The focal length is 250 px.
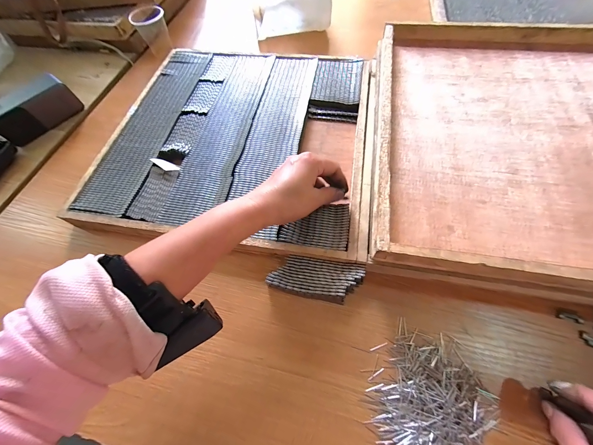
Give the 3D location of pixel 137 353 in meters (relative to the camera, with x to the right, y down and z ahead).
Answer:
(-0.118, 0.097, 0.186)

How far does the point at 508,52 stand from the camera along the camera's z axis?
1.252 ft

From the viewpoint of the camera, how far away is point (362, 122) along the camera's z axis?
15.32 inches

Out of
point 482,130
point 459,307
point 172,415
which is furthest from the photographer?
point 482,130

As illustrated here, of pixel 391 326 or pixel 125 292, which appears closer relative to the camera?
pixel 125 292

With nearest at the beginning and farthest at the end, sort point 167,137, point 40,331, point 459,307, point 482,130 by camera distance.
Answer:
1. point 40,331
2. point 459,307
3. point 482,130
4. point 167,137

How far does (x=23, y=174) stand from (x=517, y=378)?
73.0 centimetres

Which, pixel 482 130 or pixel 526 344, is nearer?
pixel 526 344

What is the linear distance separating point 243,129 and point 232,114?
0.143ft

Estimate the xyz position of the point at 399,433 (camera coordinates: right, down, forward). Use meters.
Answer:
(0.096, 0.196, 0.233)

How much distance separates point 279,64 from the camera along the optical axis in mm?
473

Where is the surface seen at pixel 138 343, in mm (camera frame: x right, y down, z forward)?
(-115, 88, 182)

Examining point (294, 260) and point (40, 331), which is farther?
point (294, 260)

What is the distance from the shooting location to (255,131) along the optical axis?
396mm

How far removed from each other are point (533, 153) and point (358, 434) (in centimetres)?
35.9

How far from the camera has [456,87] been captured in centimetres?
35.3

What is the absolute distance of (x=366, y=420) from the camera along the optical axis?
9.50 inches

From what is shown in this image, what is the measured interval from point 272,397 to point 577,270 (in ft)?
0.976

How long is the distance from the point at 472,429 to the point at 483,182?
0.244 meters

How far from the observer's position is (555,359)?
0.840 feet

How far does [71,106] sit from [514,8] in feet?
2.955

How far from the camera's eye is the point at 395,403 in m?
0.244

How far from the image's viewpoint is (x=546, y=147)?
29.6cm
